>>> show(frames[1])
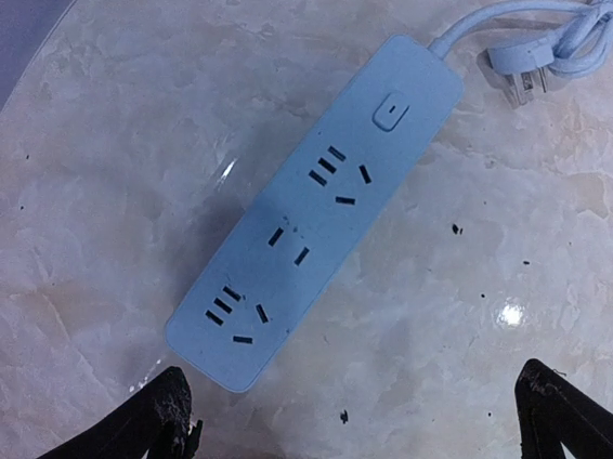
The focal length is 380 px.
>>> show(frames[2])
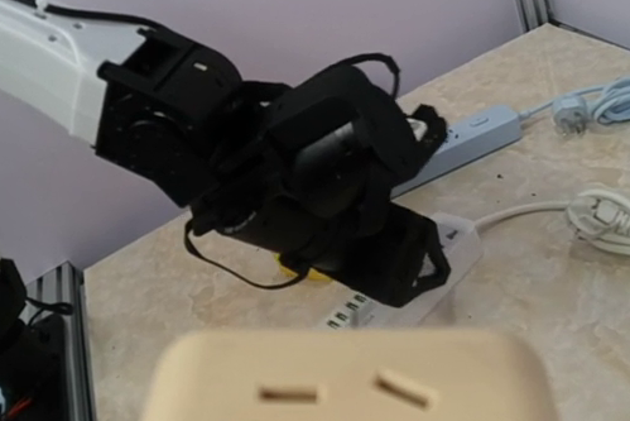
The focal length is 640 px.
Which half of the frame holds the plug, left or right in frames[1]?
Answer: right
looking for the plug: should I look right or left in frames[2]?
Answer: right
